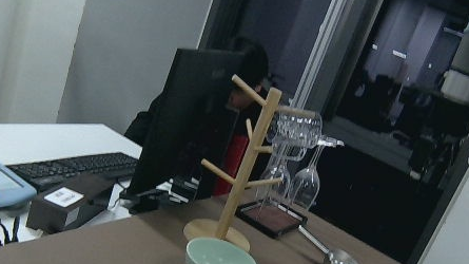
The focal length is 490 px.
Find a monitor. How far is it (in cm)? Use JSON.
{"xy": [192, 125], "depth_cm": 117.5}
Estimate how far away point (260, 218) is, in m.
1.248
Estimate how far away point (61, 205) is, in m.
1.011
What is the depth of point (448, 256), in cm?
246.9
